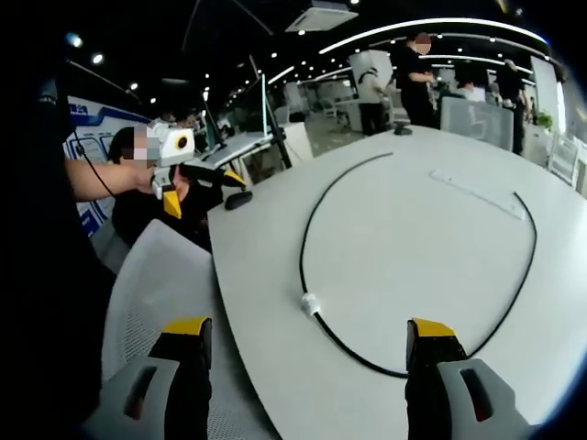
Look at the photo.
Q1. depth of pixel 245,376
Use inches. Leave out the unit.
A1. 7.8

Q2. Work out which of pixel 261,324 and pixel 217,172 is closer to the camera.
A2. pixel 261,324

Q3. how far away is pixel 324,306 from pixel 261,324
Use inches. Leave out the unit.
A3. 3.7

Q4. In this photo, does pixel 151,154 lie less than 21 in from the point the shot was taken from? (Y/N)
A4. Y

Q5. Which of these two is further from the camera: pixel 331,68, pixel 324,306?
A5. pixel 331,68

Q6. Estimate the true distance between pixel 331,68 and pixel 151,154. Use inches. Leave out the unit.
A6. 228.3

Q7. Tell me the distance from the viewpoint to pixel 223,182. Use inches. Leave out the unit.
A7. 13.3

